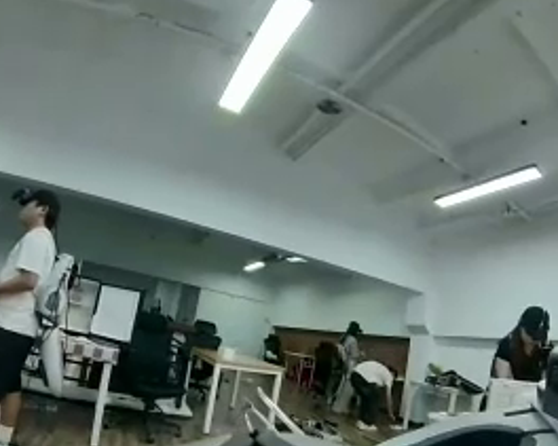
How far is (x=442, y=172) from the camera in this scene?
3927mm

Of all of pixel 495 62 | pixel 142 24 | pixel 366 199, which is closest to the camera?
pixel 495 62

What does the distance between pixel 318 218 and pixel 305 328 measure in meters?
2.26

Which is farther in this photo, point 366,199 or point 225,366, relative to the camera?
point 366,199

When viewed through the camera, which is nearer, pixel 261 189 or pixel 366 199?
pixel 261 189

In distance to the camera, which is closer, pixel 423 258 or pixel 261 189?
pixel 261 189

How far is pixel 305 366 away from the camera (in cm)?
506.0

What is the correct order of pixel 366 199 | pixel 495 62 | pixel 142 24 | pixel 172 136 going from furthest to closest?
1. pixel 366 199
2. pixel 172 136
3. pixel 142 24
4. pixel 495 62

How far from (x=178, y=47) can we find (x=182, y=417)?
376.7 cm

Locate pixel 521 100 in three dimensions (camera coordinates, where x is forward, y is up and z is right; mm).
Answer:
(2636, 1209, 2253)

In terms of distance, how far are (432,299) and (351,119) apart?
3.06m

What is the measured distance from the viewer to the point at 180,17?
272.3cm

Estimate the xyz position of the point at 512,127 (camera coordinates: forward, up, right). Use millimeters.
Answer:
(2957, 1040, 2386)

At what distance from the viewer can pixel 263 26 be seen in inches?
72.92

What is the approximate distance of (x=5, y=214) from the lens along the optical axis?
4150 millimetres

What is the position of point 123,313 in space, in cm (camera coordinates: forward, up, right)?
(207.3, -63.7, -112.3)

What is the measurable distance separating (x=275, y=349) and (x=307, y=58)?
4.11 m

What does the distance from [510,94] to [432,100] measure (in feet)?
2.41

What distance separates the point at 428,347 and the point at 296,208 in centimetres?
302.7

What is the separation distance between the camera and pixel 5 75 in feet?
9.29

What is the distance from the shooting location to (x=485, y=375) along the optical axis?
3.69 m

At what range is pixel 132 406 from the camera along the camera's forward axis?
2.60 m

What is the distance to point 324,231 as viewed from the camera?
4236 millimetres
